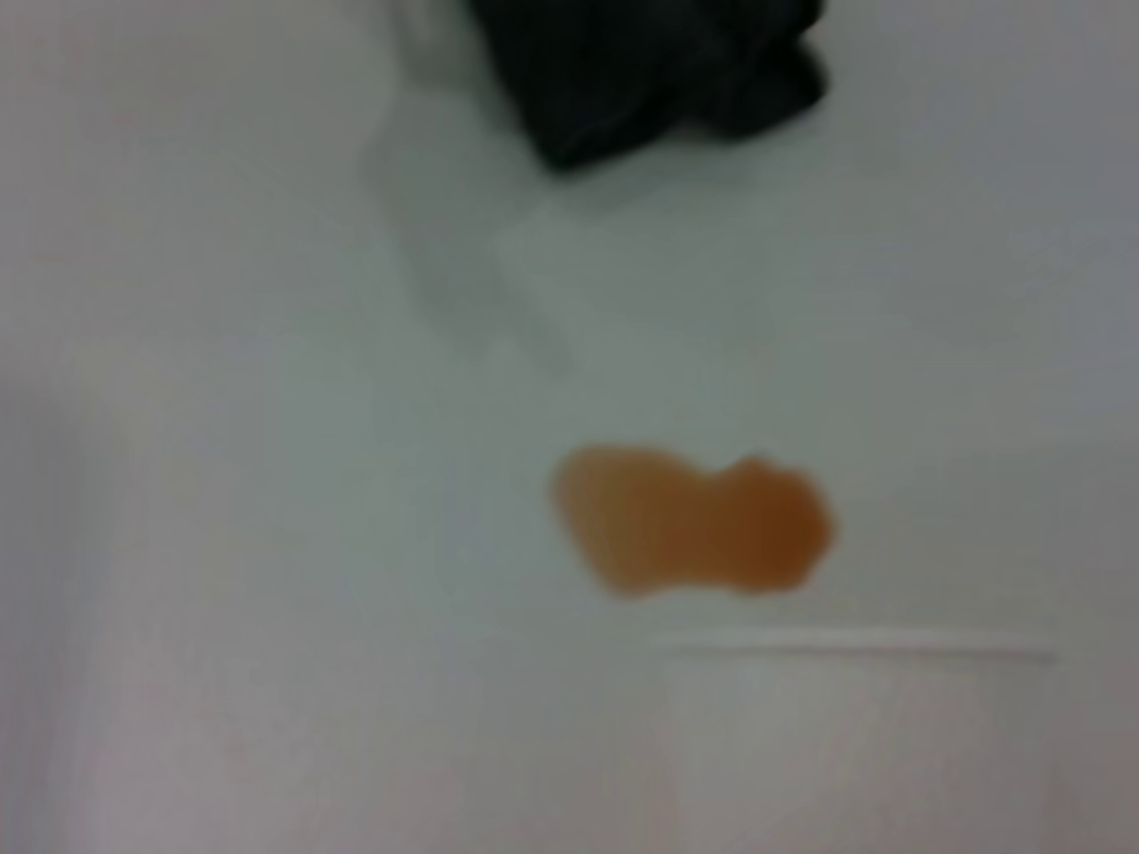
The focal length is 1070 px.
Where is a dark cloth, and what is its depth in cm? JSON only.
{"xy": [602, 75], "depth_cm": 26.5}
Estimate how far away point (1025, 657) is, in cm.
24.5
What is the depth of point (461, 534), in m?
0.239
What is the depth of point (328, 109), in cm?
27.9
